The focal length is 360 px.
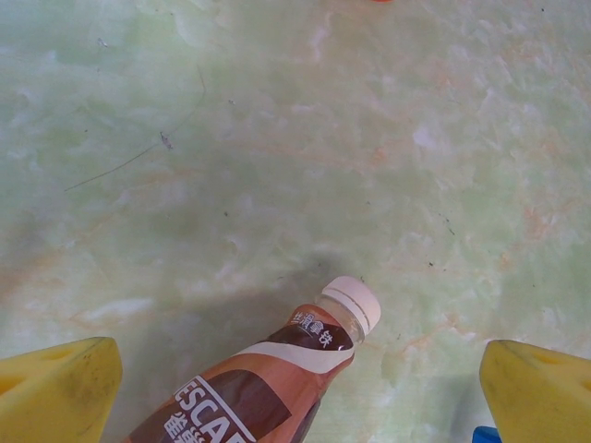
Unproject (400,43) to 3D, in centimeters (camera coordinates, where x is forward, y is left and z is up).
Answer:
(26.5, -7.7, 13.0)

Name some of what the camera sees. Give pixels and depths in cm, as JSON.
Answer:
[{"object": "brown-labelled bottle", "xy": [268, 378], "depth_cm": 14.7}]

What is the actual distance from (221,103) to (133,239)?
3.56 inches

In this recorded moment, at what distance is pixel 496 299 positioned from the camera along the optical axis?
0.253m

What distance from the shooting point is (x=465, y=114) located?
27.5cm

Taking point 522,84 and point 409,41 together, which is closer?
point 409,41

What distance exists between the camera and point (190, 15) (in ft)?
0.696

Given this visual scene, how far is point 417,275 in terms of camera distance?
0.234 meters

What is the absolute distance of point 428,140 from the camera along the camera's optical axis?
0.843 ft

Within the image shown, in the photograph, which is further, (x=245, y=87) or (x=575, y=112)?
(x=575, y=112)

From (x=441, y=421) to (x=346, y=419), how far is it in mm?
66

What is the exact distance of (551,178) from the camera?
0.970ft

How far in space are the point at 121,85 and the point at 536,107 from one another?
1.048ft

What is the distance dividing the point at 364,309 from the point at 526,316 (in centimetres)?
15.6

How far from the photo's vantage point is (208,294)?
18.8cm

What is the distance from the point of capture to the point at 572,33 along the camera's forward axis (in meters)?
0.341

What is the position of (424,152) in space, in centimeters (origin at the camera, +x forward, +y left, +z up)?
(25.4, -9.0, 4.8)

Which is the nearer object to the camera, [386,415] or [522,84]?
[386,415]
